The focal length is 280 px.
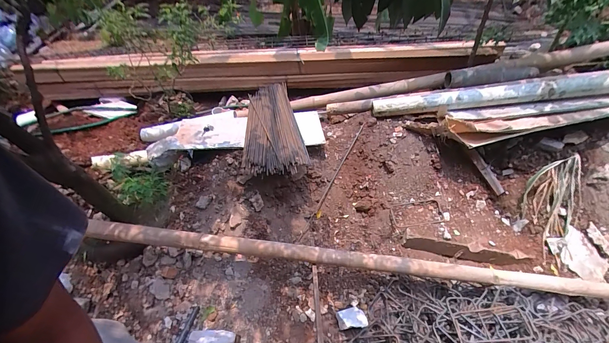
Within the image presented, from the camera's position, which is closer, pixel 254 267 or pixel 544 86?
pixel 254 267

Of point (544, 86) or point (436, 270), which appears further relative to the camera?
point (544, 86)

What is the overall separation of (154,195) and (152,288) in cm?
45.8

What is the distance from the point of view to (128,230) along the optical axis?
1.200 m

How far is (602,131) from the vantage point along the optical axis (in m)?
1.564

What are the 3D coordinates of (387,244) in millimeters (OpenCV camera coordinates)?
(417, 367, 1423)

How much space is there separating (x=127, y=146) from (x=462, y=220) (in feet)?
6.656

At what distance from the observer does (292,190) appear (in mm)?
1505

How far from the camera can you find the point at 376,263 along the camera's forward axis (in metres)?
1.187

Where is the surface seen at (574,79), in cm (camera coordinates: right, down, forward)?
(142.8, -48.3, 148.6)

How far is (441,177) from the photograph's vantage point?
60.79 inches

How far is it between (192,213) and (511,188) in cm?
175.5

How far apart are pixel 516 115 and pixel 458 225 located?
0.677 meters

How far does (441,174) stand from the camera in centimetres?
155.0

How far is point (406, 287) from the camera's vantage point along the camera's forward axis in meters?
1.328

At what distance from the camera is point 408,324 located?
121.5 centimetres

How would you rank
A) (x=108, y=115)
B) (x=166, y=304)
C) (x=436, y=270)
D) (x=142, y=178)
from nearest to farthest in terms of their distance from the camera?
(x=436, y=270) < (x=166, y=304) < (x=142, y=178) < (x=108, y=115)

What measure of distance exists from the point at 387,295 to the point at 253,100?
4.783 ft

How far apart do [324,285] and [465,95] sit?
1233mm

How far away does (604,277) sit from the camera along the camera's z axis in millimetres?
1427

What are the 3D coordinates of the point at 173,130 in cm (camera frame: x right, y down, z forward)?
(-81.9, -25.7, 176.0)

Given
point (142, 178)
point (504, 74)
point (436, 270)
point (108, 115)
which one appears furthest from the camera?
point (108, 115)
